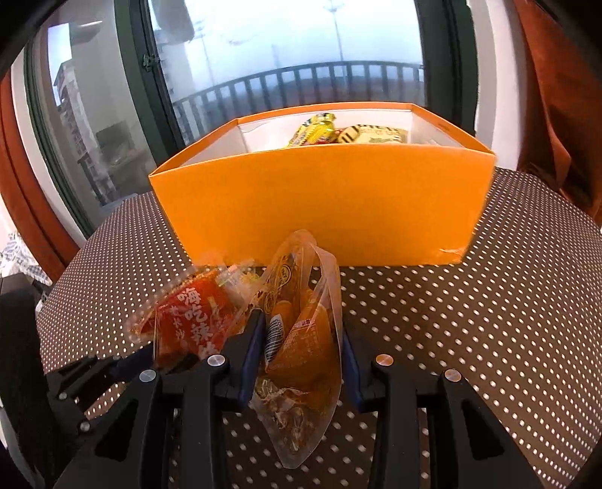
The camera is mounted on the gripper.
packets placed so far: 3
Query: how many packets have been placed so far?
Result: 3 packets
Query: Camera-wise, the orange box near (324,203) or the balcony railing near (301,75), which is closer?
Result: The orange box
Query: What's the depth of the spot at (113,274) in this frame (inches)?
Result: 10.5 in
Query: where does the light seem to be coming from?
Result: daylight through the window at the back
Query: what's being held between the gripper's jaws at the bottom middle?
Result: a clear plastic bag with orange-brown food in it
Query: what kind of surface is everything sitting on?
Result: a table with a brown and white polka dot cloth
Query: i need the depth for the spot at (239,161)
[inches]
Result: 5.7 in
